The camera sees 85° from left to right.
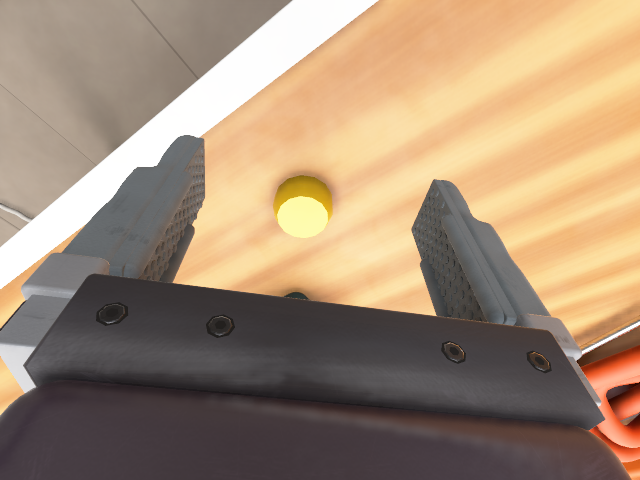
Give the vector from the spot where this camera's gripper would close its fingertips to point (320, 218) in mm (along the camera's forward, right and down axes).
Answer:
(95, 1, 7)

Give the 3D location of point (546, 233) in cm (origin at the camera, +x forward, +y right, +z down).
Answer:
(28.5, 18.4, -0.5)

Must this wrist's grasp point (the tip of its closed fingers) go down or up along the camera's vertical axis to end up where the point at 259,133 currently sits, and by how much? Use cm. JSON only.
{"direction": "up", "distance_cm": 4.8}

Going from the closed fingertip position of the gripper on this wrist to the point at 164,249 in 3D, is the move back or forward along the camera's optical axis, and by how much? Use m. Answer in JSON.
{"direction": "back", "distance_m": 0.046}

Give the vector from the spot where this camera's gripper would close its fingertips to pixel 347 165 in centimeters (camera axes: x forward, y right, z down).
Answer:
(9.4, 2.0, -3.0)

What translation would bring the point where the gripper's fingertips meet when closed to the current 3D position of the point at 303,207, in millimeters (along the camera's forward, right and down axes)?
(89, -10, 0)

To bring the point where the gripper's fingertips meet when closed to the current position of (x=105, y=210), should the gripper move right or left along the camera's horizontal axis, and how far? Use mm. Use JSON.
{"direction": "left", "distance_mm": 56}

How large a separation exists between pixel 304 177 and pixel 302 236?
0.043 meters

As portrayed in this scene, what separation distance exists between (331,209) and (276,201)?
0.040m

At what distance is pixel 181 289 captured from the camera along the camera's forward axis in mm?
65

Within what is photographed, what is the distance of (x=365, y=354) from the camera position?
0.203ft

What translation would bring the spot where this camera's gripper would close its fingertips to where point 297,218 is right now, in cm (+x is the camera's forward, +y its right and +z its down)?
(9.5, -1.5, 0.7)

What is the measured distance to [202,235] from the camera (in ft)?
0.930

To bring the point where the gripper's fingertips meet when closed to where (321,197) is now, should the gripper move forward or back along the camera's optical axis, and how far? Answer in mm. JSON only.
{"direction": "forward", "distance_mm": 89}

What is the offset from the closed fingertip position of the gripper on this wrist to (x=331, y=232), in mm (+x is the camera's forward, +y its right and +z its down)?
(131, 10, 17)

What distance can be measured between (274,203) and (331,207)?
1.61 inches

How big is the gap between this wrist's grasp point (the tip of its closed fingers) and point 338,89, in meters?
0.094

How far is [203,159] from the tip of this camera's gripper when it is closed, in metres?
0.048

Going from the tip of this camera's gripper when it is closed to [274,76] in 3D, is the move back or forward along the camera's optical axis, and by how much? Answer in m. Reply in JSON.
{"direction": "forward", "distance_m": 0.051}

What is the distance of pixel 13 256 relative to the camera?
28.8cm
